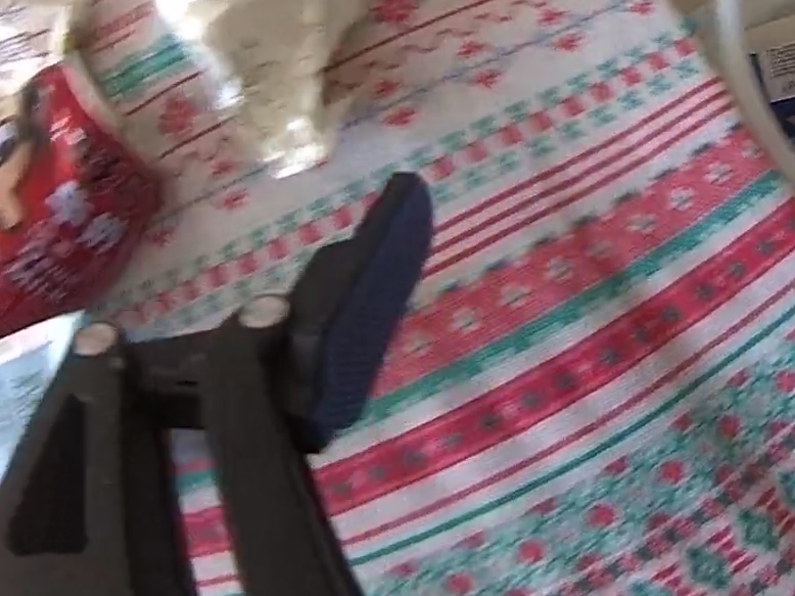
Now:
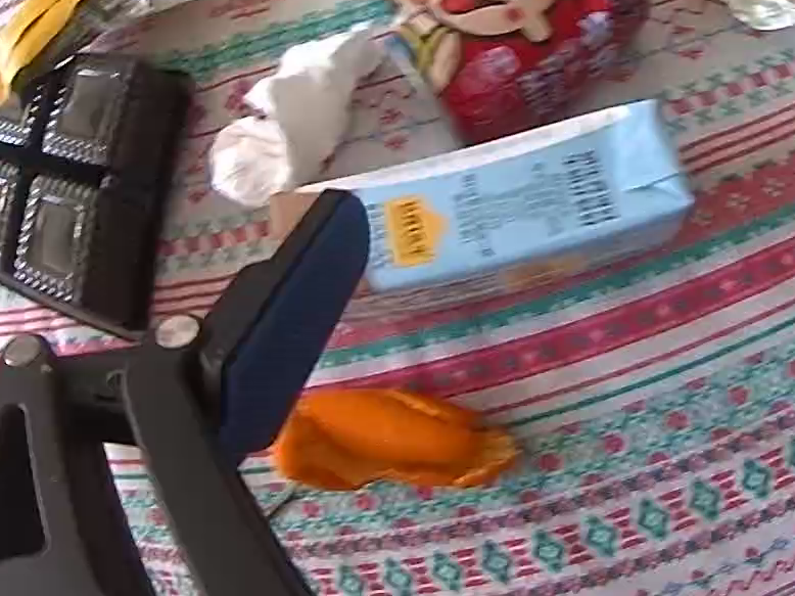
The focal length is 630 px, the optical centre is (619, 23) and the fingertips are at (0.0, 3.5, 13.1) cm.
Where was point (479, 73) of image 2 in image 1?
out of view
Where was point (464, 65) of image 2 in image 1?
out of view
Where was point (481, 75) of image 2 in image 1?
out of view
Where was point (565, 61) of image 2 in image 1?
[47, 245]
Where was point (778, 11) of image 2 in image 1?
[289, 148]
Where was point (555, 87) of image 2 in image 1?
[53, 272]
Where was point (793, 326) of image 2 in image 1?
[379, 560]
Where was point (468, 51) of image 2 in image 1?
out of view
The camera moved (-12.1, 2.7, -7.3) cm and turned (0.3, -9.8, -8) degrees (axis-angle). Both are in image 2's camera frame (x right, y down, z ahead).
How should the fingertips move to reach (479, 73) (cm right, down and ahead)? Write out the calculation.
Same point in image 1: out of view, so can't triangulate
Depth by eye ≈ 18.9 cm
Right of the camera = (x - centre x) * depth / focal length = (479 - 619) * 18.9 / 630 = -4.2 cm
Down from the camera = (y - centre y) * depth / focal length = (73 - 23) * 18.9 / 630 = 1.5 cm
Offset = (right, down, depth) - fingertips = (-4.2, 1.5, 18.9) - (0.0, 3.5, 13.1) = (-4.2, -2.0, 5.8) cm
Between the fingers? no
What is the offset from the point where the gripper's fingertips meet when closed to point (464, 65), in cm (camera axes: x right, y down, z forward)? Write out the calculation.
Same point in image 1: out of view, so can't triangulate
Depth by eye ≈ 18.7 cm
Right of the camera = (x - centre x) * depth / focal length = (464 - 619) * 18.7 / 630 = -4.6 cm
Down from the camera = (y - centre y) * depth / focal length = (65 - 23) * 18.7 / 630 = 1.2 cm
Offset = (right, down, depth) - fingertips = (-4.6, 1.2, 18.7) - (0.0, 3.5, 13.1) = (-4.6, -2.3, 5.6) cm
Between the fingers? no
